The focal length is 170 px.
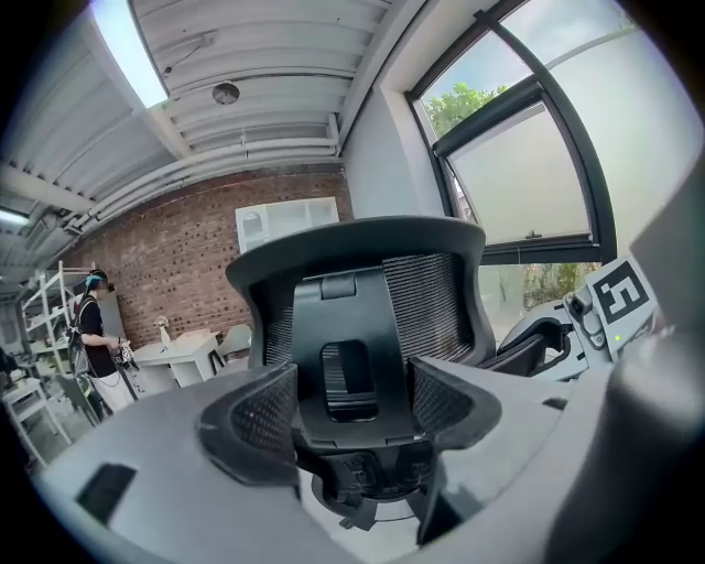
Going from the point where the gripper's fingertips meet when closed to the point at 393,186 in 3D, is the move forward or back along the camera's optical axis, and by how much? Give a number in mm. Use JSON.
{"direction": "forward", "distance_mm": 1099}

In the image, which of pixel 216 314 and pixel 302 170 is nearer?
pixel 216 314

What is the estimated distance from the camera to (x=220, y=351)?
139.4 centimetres

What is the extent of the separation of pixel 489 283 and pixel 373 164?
1.409 m

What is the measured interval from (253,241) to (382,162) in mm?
1373

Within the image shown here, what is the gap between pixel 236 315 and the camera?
1.650 metres

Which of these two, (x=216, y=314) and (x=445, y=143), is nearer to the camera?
(x=445, y=143)

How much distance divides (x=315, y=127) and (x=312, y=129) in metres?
0.052

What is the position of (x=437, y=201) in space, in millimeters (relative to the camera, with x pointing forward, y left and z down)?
(1077, -602, -570)

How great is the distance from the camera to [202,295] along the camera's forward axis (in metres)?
1.510

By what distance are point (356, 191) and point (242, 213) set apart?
4.168 feet

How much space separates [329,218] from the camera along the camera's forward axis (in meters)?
1.764

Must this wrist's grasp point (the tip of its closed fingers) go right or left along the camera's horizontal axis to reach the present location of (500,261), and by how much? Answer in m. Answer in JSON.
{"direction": "right", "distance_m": 0.867}

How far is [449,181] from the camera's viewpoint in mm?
1028

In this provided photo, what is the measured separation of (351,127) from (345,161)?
465 mm

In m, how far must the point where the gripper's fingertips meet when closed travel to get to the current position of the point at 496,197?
1.296

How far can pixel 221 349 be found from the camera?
1404mm

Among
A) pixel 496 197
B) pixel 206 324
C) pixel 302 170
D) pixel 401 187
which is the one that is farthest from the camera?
pixel 302 170

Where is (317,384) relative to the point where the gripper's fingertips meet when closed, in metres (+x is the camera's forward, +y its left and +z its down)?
(-0.027, 0.029, 0.006)

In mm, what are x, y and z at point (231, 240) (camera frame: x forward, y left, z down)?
(1616, 1391, -438)

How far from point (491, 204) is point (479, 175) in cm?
21.9

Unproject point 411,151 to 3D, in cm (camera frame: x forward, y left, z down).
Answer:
(99.9, -40.8, -92.5)

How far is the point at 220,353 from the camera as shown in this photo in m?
1.389

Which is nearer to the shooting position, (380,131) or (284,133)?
(380,131)

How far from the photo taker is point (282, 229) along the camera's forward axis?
159.0 cm

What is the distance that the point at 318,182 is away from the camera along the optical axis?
1.927 m

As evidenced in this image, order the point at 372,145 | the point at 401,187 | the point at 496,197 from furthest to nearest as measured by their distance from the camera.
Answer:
the point at 372,145 → the point at 401,187 → the point at 496,197
